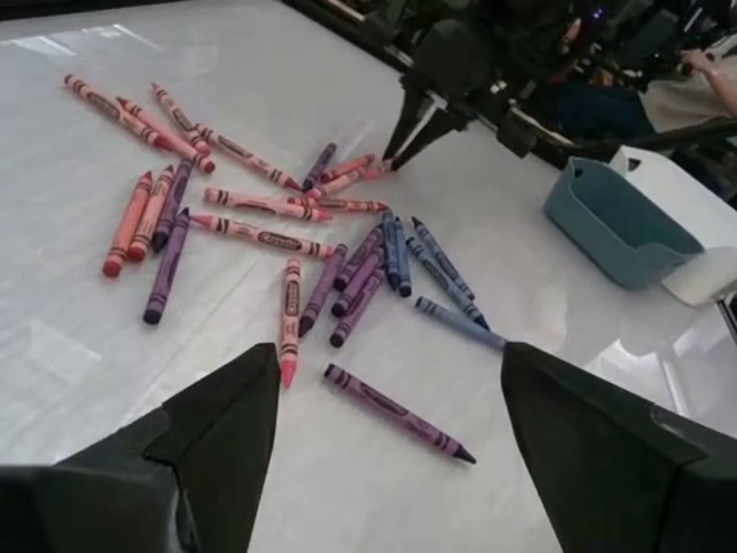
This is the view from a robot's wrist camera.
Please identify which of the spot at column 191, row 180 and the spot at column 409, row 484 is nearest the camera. The spot at column 409, row 484.
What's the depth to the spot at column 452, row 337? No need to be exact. 31 cm.
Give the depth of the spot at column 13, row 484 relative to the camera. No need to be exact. 3 cm.
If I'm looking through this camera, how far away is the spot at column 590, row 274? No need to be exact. 50 cm.
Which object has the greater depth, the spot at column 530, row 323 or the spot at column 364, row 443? The spot at column 530, row 323.
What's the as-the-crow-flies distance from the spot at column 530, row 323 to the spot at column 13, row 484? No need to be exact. 37 cm.
